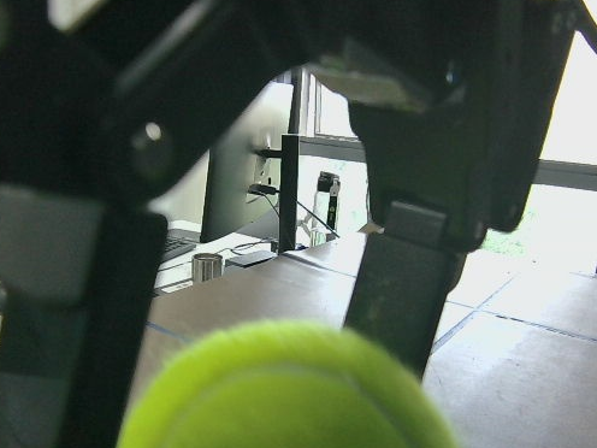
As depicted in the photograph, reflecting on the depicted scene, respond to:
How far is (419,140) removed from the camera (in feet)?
0.46

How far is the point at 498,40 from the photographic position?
4.76 inches

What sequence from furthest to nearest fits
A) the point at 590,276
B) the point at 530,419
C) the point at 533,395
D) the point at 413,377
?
the point at 590,276 → the point at 533,395 → the point at 530,419 → the point at 413,377

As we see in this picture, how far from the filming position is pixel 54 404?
78 millimetres

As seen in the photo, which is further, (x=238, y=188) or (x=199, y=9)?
(x=238, y=188)

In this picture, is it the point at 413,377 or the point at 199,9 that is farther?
the point at 413,377

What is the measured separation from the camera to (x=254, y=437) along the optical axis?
4.03 inches

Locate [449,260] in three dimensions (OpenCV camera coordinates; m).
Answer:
(0.039, 0.009, 0.144)

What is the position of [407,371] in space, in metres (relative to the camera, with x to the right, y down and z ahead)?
(0.025, 0.034, 0.128)

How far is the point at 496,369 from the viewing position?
70.3 cm

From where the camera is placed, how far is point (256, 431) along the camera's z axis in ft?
0.34

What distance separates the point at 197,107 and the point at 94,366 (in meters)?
0.04

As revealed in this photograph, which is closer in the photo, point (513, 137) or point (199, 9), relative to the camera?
point (199, 9)

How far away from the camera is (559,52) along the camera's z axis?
0.494 ft

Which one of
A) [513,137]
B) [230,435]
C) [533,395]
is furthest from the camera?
[533,395]

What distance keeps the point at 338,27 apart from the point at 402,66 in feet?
0.08

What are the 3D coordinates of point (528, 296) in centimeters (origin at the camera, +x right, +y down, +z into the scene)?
(40.8, 12.9, 99.2)

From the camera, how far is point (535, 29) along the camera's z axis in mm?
151

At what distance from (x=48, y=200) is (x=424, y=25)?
7.6cm

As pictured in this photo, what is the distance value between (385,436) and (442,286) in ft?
0.16

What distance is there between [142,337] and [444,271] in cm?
8.5

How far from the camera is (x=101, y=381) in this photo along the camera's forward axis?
0.08 meters

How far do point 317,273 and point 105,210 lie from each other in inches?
38.60
